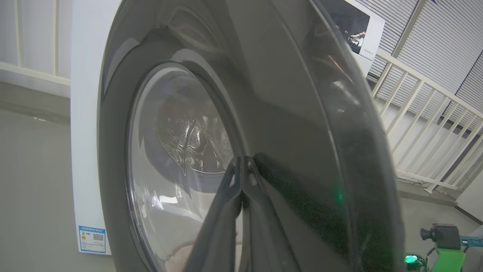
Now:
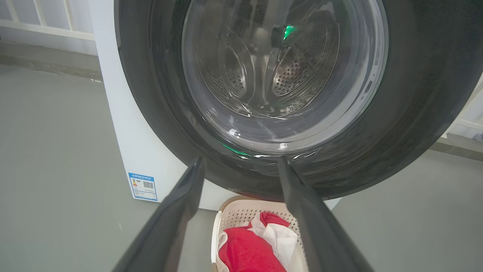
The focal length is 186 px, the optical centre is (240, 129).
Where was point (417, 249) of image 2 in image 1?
out of view
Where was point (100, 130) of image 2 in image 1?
[41, 175]
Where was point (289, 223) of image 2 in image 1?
hidden
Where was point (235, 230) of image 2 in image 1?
out of view
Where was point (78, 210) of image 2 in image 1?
[16, 267]
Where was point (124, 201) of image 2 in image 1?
[68, 256]
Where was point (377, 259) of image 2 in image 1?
out of view
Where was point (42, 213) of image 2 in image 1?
out of view
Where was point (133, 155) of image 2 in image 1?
[88, 208]
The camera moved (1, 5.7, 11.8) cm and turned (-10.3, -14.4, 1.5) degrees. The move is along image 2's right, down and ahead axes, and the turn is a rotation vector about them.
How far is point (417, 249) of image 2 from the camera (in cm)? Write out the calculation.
In image 1: out of view, so can't triangulate
Estimated depth ≈ 62.6 cm
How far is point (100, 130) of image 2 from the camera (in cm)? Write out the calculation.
In image 1: (41, 175)
Lens distortion: too large to triangulate
Estimated depth ≈ 79.5 cm
